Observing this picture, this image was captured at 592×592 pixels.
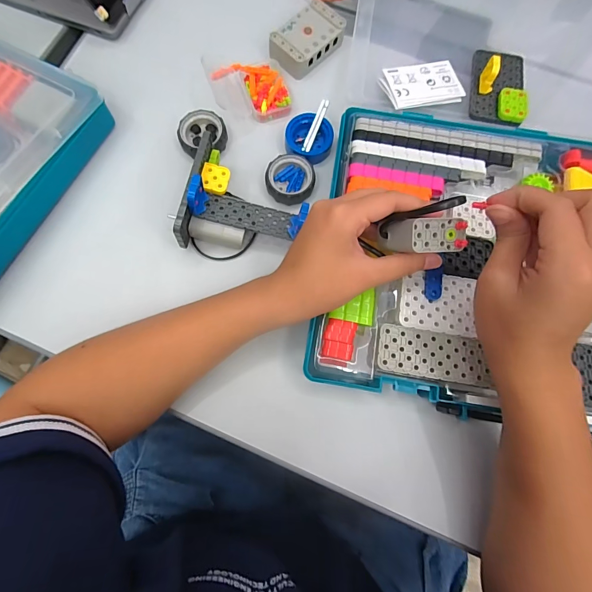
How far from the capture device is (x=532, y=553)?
0.247m

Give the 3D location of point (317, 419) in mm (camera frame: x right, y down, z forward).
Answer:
(18, 108, 314)

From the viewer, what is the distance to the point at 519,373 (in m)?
0.238

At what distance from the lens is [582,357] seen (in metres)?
0.313

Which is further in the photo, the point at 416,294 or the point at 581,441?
the point at 416,294

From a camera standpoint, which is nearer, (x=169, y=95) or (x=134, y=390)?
(x=134, y=390)

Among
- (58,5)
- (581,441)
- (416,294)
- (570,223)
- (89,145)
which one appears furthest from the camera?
(58,5)

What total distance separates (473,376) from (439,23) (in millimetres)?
401

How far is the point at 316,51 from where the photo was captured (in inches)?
14.54

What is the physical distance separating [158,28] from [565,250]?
447 mm

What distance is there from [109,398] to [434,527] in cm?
28.0

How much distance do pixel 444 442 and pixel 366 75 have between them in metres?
0.368

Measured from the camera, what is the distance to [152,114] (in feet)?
1.185

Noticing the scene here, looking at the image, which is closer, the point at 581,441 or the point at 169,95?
the point at 581,441

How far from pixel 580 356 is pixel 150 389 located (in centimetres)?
35.5

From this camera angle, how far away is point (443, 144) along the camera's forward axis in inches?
13.11

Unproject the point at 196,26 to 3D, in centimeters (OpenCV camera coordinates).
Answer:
(-11.4, -30.8, 38.9)

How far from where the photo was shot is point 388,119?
1.099 feet

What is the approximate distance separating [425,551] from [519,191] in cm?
41.8

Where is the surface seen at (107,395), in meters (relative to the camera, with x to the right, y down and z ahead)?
(-0.138, 0.072, 0.252)

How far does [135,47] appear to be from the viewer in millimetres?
375

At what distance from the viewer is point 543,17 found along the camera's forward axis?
46.0cm

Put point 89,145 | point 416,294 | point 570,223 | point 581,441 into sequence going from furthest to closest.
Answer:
point 89,145, point 416,294, point 581,441, point 570,223
